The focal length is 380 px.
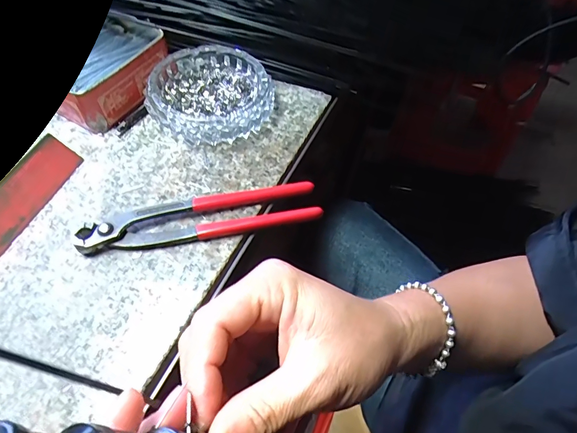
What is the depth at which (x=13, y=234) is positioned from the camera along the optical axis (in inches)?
12.10

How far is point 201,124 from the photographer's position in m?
0.355

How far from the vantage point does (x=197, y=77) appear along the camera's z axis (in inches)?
15.97

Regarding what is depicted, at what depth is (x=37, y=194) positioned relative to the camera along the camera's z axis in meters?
0.319

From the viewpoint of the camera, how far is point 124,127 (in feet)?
1.243

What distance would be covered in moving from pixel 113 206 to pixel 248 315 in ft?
0.718

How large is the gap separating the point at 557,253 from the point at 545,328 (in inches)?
2.17

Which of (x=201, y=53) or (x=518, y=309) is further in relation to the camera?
(x=201, y=53)

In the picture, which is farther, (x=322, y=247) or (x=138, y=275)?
(x=322, y=247)

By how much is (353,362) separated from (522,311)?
6.10 inches

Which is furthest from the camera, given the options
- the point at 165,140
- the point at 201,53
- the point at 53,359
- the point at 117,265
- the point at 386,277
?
the point at 386,277

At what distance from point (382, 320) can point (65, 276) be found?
0.800 ft

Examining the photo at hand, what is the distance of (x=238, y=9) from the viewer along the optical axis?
0.415 m

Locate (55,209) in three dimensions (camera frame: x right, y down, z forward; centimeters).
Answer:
(-20.1, -0.6, 32.4)

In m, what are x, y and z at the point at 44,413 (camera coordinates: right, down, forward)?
(-0.157, 0.126, 0.242)

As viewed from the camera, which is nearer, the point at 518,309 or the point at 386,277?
the point at 518,309

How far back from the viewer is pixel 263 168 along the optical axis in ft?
1.185

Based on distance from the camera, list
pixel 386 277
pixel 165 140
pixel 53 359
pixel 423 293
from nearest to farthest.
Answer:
pixel 423 293 → pixel 53 359 → pixel 165 140 → pixel 386 277

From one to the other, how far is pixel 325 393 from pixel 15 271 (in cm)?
26.6

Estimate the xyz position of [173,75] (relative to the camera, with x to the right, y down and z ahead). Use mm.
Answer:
(-123, -151, 403)

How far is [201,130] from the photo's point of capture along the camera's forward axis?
0.354m

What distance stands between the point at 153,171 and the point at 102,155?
0.054 meters

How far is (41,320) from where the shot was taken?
0.897ft
